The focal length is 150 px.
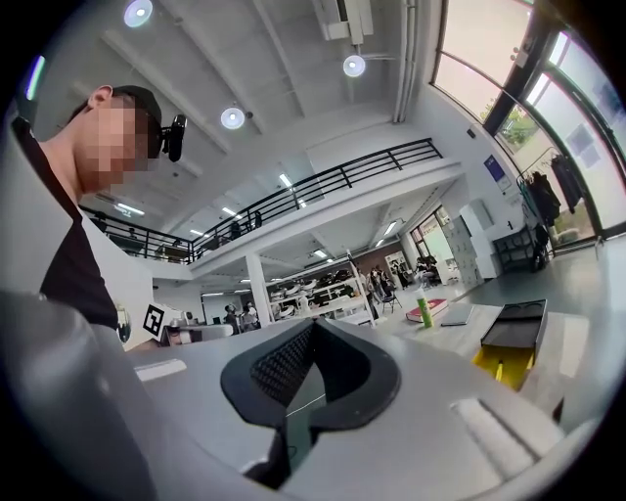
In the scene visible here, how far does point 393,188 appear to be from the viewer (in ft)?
8.677

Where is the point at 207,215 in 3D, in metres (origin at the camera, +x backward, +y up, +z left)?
(-6.253, 1.534, 5.296)

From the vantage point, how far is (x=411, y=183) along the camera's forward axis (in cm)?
256.5

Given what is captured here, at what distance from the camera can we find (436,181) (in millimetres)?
2421

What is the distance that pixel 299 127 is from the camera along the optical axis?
377.8 centimetres

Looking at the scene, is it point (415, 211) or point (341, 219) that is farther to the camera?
point (415, 211)

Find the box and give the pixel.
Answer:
[509,349]

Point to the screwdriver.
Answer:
(498, 372)

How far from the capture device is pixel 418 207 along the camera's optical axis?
4371mm

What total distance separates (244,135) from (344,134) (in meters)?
3.207

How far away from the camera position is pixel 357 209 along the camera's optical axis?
2.753 m

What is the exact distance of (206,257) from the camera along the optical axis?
134.96 inches

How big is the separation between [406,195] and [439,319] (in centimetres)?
273.0

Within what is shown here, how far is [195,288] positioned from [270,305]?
4129 mm

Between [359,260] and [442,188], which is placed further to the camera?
[359,260]

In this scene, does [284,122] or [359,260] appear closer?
[284,122]

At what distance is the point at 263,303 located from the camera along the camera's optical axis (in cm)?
288.1

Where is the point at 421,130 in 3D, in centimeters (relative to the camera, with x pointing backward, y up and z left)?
(-287.2, 315.6, -285.4)

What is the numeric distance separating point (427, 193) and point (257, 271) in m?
4.907
